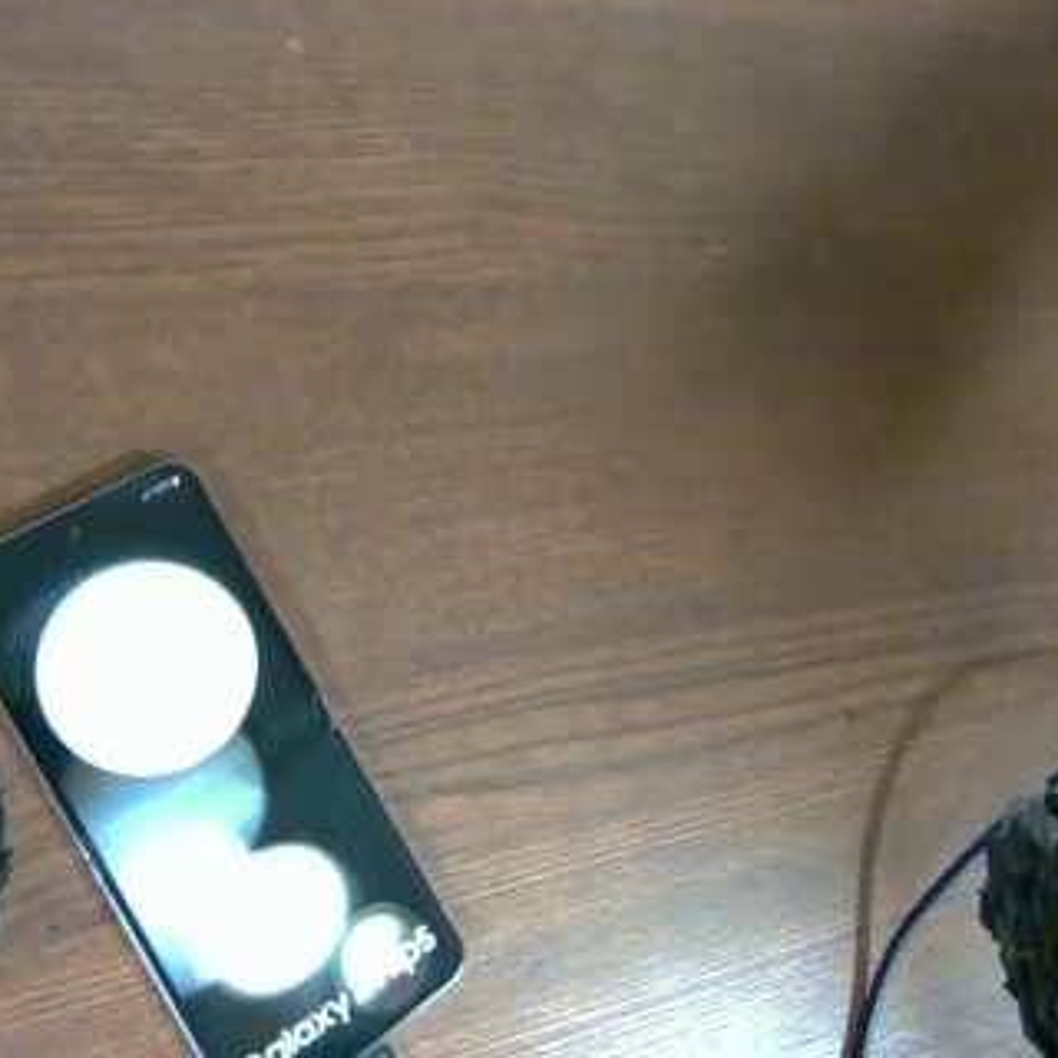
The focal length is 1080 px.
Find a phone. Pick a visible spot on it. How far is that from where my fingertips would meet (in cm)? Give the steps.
Where the fingertips would meet: at (506, 844), depth: about 9.5 cm
Phone: at (285, 920), depth: about 28.4 cm
Ahead = object depth - fingertip depth = 28.4 - 9.5 = 18.9 cm
Right of the fingertips: about -6.0 cm
Down from the fingertips: about 8.7 cm
Straight-line distance = sqrt(ahead^2 + right^2 + down^2) = sqrt(18.9^2 + (-6.0)^2 + 8.7^2) = 21.7 cm
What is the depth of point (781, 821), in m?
0.352
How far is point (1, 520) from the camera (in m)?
0.286
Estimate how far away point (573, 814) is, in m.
0.326
